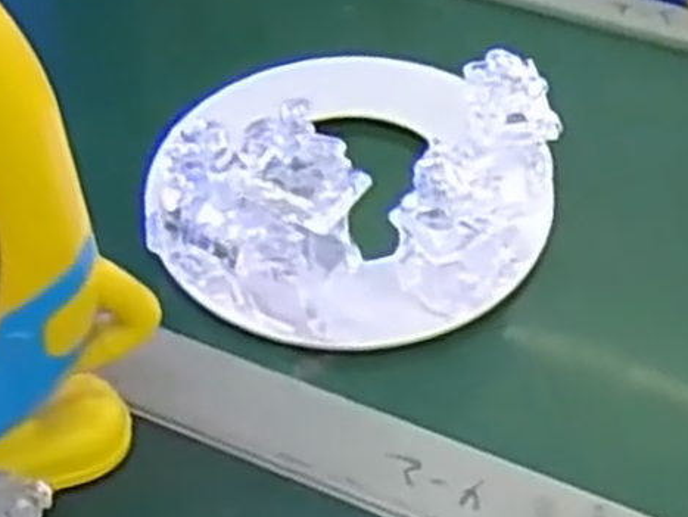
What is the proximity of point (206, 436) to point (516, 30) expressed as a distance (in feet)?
1.045

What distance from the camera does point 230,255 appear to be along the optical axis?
462 mm

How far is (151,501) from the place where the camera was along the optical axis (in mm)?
420

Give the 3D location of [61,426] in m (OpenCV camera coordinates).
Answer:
(-0.106, 0.063, 0.419)

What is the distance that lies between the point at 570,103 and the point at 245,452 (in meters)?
0.286

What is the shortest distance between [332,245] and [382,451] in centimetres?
8.8

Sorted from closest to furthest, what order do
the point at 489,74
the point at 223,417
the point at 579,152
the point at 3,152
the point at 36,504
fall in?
the point at 3,152 < the point at 36,504 < the point at 223,417 < the point at 489,74 < the point at 579,152

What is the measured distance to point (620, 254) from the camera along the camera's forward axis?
59.3cm

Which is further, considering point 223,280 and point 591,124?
point 591,124

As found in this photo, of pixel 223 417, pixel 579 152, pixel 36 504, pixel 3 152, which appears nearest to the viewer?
pixel 3 152

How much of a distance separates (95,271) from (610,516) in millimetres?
211

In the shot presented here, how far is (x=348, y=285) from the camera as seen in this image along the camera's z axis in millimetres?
469

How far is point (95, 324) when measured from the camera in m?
0.402

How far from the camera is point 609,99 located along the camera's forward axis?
0.606 metres

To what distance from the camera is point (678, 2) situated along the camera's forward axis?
626 mm

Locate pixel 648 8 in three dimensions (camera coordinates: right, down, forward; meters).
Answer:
(0.175, -0.144, 0.627)

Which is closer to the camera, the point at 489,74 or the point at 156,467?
the point at 156,467

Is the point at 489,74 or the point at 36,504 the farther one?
the point at 489,74

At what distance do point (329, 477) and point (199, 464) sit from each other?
0.051 meters

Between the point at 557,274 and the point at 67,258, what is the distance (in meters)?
0.297

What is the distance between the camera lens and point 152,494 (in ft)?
1.386

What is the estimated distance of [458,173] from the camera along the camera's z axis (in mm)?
447

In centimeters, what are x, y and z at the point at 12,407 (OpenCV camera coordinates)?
(-11.6, 5.2, 39.1)
